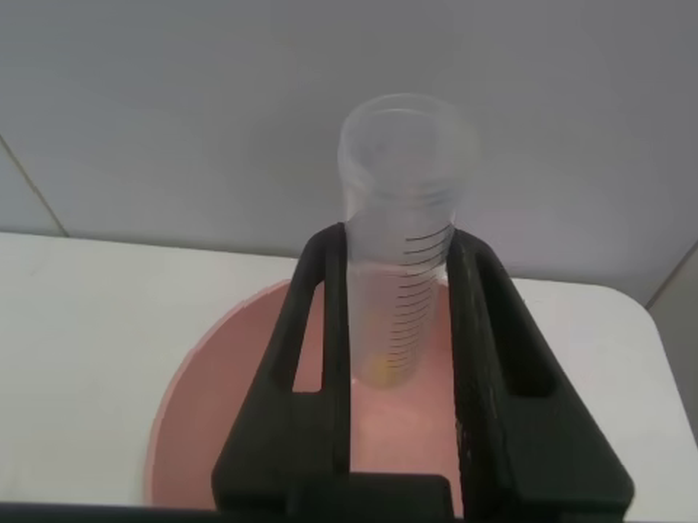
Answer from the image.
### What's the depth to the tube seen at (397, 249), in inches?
Roughly 4.6in

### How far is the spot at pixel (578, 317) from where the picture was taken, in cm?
Roughly 28.2cm

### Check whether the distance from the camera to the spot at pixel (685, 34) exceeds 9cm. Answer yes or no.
Yes

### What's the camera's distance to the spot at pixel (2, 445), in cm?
Roughly 23.3cm

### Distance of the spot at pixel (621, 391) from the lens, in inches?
Roughly 9.8in

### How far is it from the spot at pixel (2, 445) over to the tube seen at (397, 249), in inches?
Roughly 9.3in

